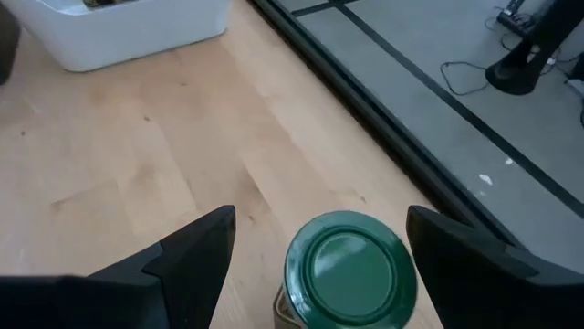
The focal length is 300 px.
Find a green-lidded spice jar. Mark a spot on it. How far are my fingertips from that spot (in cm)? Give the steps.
Where the fingertips would meet: pixel (322, 216), depth ≈ 10.9 cm
Green-lidded spice jar: pixel (349, 272), depth ≈ 9.7 cm
Ahead = object depth − fingertip depth = 9.7 − 10.9 = -1.2 cm
Right of the fingertips ≈ 0.8 cm
Down from the fingertips ≈ 1.6 cm
Total distance = √(ahead² + right² + down²) = √((-1.2)² + 0.8² + 1.6²) = 2.2 cm
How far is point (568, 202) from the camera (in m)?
1.217
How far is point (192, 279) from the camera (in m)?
0.072
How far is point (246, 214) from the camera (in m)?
0.221
